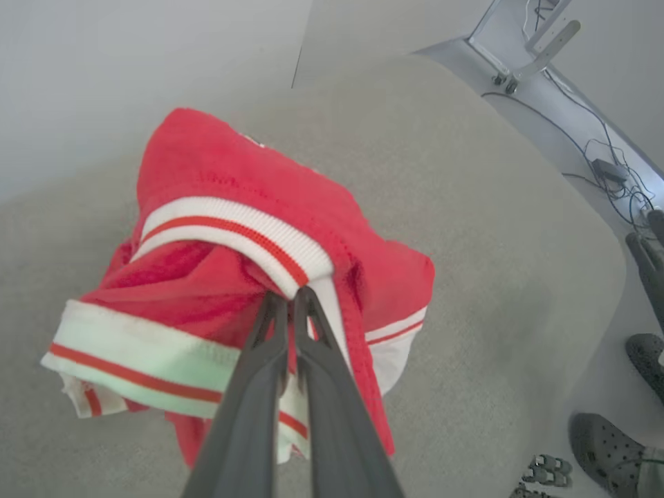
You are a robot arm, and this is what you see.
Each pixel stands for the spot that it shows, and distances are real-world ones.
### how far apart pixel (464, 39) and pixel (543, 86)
42.2 cm.

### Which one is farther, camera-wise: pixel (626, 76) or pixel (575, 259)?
Pixel (626, 76).

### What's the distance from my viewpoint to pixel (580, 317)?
43.4 cm.

